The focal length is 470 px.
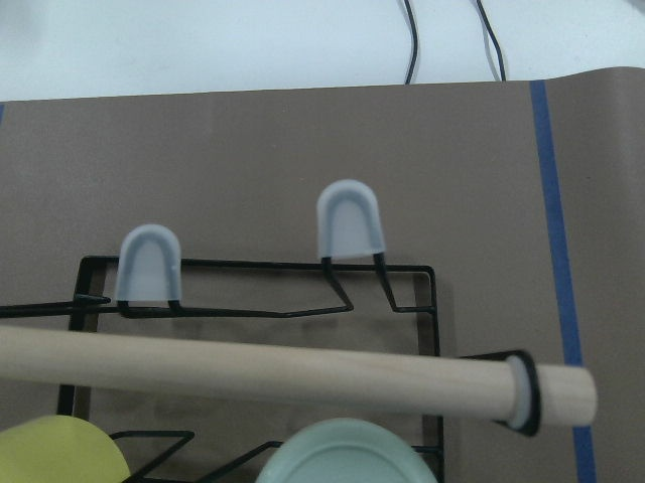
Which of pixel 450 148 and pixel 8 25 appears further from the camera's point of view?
pixel 8 25

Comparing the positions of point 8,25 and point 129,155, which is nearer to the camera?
point 129,155

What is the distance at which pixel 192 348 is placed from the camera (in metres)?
0.130

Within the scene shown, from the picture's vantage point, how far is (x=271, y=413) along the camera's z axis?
282 mm

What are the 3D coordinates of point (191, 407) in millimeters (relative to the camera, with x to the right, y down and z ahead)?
(-80, 101, 288)

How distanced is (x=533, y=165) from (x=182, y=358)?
0.269 m

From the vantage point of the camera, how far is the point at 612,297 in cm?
28.5

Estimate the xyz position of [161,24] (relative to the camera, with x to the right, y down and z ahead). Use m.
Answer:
(-0.169, -0.231, 0.491)

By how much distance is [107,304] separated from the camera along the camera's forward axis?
31.1 centimetres

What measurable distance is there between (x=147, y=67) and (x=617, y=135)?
42.5 cm

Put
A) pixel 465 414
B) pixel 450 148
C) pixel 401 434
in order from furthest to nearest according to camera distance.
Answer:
pixel 450 148
pixel 401 434
pixel 465 414

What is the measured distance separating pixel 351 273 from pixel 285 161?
9.2 centimetres

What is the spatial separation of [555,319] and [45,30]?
0.564 meters

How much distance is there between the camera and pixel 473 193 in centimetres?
31.0

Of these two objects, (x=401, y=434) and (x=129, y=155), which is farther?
(x=129, y=155)

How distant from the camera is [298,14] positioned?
0.482 metres

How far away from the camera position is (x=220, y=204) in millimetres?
323

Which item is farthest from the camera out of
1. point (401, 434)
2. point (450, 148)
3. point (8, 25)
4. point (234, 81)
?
point (8, 25)

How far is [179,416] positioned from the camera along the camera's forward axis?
287 millimetres

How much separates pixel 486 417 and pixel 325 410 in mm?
173

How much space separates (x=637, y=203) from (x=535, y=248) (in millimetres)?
72

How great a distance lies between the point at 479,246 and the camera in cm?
30.0

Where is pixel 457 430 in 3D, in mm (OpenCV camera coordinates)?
(78, 108, 271)
